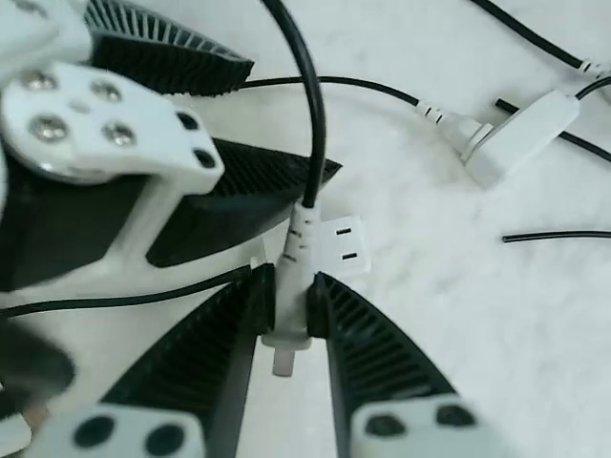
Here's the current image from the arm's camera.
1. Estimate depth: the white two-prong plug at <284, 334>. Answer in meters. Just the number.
0.131
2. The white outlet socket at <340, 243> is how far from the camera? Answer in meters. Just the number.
0.220
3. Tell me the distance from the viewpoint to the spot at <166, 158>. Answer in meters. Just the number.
0.086
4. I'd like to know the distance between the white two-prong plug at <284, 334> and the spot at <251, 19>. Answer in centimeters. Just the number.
22.0
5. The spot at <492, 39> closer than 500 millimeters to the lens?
Yes.
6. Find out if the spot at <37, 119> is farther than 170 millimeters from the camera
No.
